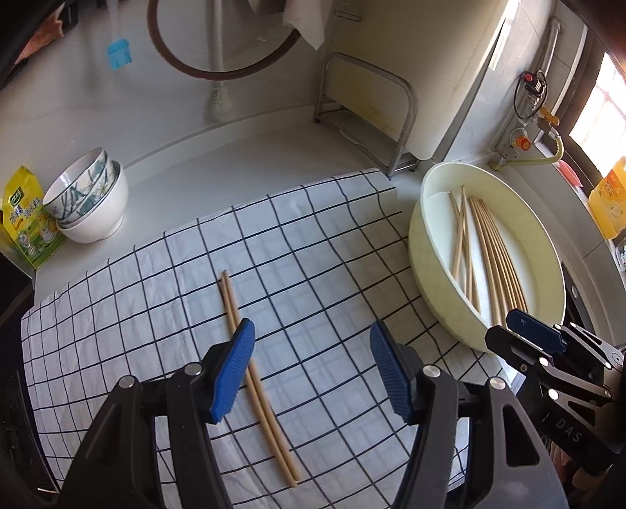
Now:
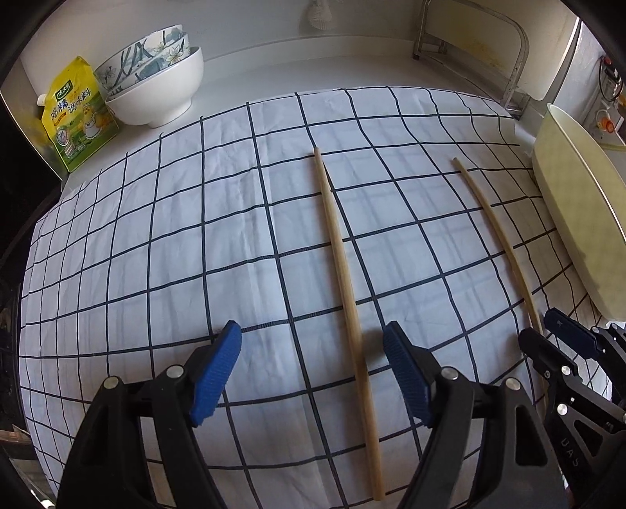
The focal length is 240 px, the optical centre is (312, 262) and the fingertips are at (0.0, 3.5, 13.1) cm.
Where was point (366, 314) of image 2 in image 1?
[269, 385]
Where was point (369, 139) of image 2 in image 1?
[252, 258]
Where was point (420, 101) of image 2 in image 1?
[297, 205]
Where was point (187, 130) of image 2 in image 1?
[127, 260]
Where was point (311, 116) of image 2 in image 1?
[209, 243]
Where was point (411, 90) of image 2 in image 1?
[289, 195]
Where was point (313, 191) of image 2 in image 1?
[216, 314]
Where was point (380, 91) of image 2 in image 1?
[262, 205]
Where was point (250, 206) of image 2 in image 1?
[180, 329]
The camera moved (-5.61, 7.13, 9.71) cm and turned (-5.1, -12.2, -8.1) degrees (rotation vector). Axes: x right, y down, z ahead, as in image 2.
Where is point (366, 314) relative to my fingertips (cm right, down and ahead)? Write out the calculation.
Same point in image 1: (269, 385)
Lens distortion: too large to triangulate
Depth ≈ 12.6 cm
Right of the camera = (x - centre x) · depth / focal length = (366 - 312) · 12.6 / 240 = 2.8 cm
Down from the camera = (y - centre y) · depth / focal length = (314 - 262) · 12.6 / 240 = 2.7 cm
From the fingertips = (right, down, depth) - fingertips = (2.8, 2.7, 12.6) - (0.0, 3.5, 13.1) = (2.8, -0.8, -0.5) cm
If I closed now, would that point be between the fingertips? maybe
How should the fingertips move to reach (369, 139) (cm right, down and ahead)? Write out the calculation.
Same point in image 1: (252, 258)
Lens distortion: too large to triangulate
Depth ≈ 18.3 cm
Right of the camera ≈ 4.9 cm
Down from the camera ≈ -10.6 cm
From the fingertips = (right, down, depth) - fingertips = (4.9, -10.6, 18.3) - (0.0, 3.5, 13.1) = (4.9, -14.1, 5.2) cm
If I closed now, would that point be between the fingertips? no
